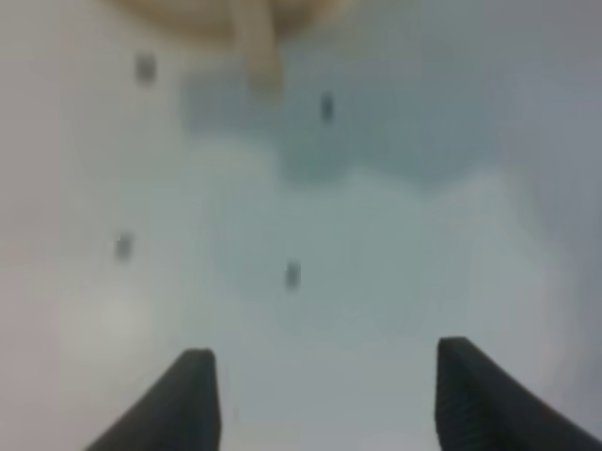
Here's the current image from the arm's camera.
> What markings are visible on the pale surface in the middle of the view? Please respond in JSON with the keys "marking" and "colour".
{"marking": "small, separate, elongated spots", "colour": "dark grey"}
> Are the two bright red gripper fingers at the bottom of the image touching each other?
The two gripper fingers are black rather than bright red, and they are not touching each other.
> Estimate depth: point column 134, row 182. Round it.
0.23m
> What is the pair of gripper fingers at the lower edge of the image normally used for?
They are normally used for grasping and holding objects.
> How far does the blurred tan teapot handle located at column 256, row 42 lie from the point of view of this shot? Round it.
0.21m
